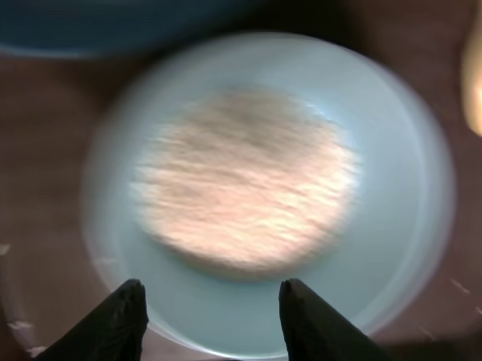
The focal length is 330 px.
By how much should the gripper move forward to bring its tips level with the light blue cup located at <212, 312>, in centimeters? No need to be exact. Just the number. 3
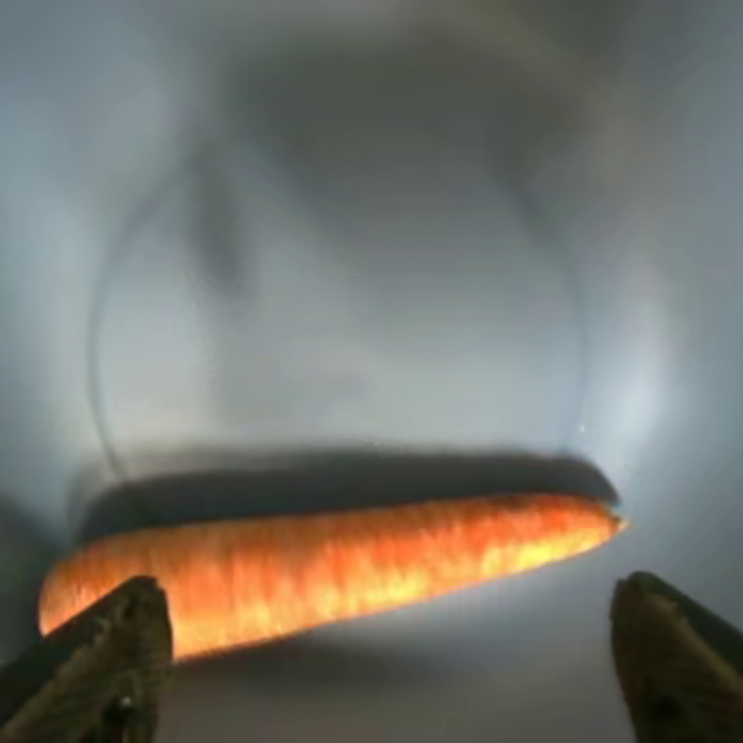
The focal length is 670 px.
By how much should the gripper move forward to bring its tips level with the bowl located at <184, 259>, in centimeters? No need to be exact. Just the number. 7
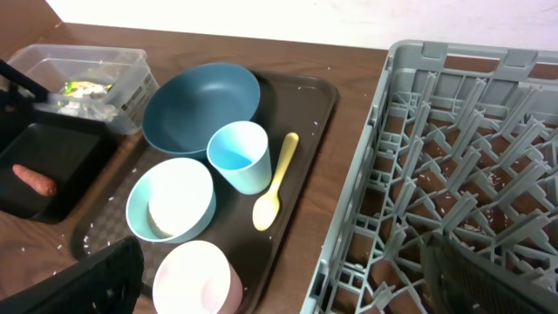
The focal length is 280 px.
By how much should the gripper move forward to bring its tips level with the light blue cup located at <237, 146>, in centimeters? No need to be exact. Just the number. 29
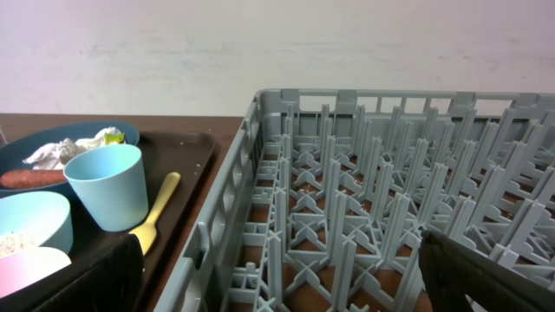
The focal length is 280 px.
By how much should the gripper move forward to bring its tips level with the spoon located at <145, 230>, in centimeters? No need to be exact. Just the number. 18
